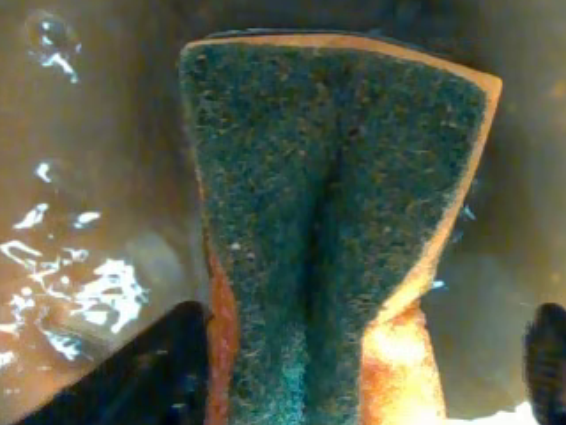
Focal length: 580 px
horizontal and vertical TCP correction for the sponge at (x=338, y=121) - left 4 mm, then up 32 mm
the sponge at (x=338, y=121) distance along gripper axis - 14 mm
